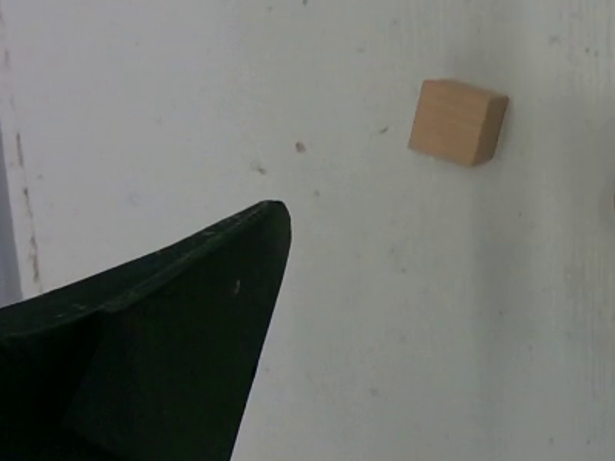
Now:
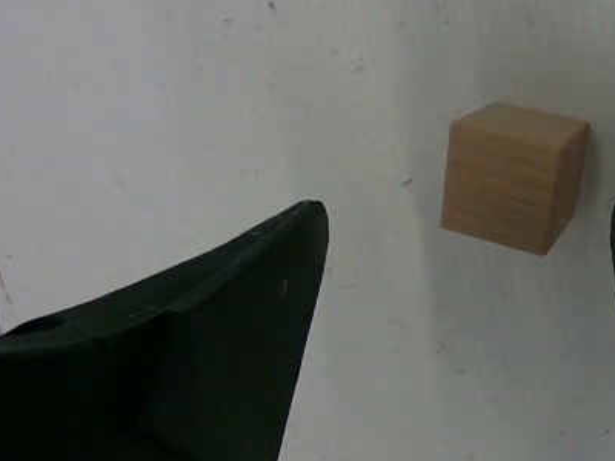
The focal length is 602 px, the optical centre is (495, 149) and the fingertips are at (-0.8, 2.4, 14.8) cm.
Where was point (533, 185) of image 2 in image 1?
[469, 122]
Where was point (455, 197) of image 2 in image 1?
[419, 126]
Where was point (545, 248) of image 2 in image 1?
[473, 162]
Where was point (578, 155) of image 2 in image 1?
[500, 114]
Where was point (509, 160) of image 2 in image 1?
[457, 105]
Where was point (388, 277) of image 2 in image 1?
[360, 196]
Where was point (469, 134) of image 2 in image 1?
[434, 87]
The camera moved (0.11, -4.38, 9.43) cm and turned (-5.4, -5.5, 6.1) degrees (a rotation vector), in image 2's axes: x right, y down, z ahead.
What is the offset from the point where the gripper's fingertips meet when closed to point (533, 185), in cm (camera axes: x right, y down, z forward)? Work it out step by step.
Match in image 1: (469, 122)
Lens distortion: small
Corrected for the turn = (469, 122) rotated by (5.4, 5.5, -6.1) degrees = (521, 65)
Shift in y = 65 - 185 = -120 px
Pixels from centre = 65 - 149 = -84 px
Depth = (focal length * move down - pixels from centre * move ahead) / shift = (602 * (-4.38) - (-84) * 9.43) / (-120) = (-2636.76 - (-792.12)) / (-120) = -1844.64 / (-120) = 15.4 cm
Right of the camera = (x - centre x) * depth / focal length = (533 - 495) * 15.4 / 602 = 1.0 cm
Down from the camera = (y - centre y) * depth / focal length = (185 - 149) * 15.4 / 602 = 0.9 cm
From the fingertips = (right, down, depth) - fingertips = (1.0, 0.9, 15.4) - (-0.8, 2.4, 14.8) = (1.8, -1.5, 0.6) cm
Between the fingers? no
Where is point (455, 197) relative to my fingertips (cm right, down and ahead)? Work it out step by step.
Match in image 1: (419, 126)
Lens distortion: small
Corrected for the turn = (419, 126) rotated by (5.4, 5.5, -6.1) degrees = (472, 74)
Shift in y = 74 - 197 = -123 px
Pixels from centre = 74 - 149 = -75 px
Depth = (focal length * move down - pixels from centre * move ahead) / shift = (602 * (-4.38) - (-75) * 9.43) / (-123) = (-2636.76 - (-707.25)) / (-123) = -1929.51 / (-123) = 15.7 cm
Right of the camera = (x - centre x) * depth / focal length = (455 - 495) * 15.7 / 602 = -1.0 cm
Down from the camera = (y - centre y) * depth / focal length = (197 - 149) * 15.7 / 602 = 1.3 cm
From the fingertips = (right, down, depth) - fingertips = (-1.0, 1.3, 15.7) - (-0.8, 2.4, 14.8) = (-0.2, -1.1, 0.9) cm
Between the fingers? maybe
